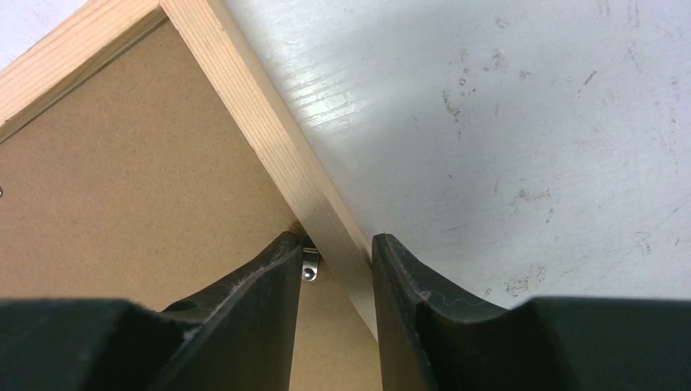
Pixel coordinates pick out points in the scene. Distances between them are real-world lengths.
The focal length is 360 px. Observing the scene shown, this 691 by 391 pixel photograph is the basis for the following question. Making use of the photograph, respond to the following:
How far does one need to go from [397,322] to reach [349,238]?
0.061 meters

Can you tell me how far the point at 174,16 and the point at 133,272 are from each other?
115 mm

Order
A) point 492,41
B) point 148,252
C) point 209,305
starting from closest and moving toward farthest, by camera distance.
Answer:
point 209,305
point 492,41
point 148,252

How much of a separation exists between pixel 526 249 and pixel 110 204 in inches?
7.39

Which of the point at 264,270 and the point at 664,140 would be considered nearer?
the point at 264,270

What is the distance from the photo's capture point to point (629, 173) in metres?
0.144

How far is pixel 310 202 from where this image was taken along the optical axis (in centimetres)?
14.1

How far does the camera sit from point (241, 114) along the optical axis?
13.5 centimetres

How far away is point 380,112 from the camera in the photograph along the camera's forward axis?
0.144 m

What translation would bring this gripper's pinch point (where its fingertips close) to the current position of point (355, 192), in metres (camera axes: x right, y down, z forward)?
(0.009, -0.019, 0.005)

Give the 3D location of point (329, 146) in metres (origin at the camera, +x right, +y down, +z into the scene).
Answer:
(-0.006, -0.021, 0.149)

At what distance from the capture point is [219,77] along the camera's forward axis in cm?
13.2

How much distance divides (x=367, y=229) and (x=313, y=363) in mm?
72

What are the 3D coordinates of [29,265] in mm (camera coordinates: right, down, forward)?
(-149, 33, 166)

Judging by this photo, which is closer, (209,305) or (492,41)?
(209,305)

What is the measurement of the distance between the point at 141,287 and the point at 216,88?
0.339ft

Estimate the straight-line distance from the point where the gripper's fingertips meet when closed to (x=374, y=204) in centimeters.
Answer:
2.3

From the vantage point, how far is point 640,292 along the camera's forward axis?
15.9 centimetres

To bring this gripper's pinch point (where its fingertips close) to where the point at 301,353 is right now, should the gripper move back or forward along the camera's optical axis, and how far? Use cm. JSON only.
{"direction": "forward", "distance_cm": 2.1}

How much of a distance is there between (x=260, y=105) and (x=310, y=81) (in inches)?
0.94

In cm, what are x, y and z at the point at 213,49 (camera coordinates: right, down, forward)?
(-4.7, -5.3, 12.8)

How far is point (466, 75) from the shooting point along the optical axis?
5.43 inches

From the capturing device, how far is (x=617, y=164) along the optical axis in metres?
0.144

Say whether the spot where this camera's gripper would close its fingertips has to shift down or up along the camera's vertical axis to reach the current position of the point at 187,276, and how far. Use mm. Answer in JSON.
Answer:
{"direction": "down", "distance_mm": 20}

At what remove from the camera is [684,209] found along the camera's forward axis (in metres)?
0.147

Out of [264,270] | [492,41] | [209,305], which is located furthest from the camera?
[492,41]
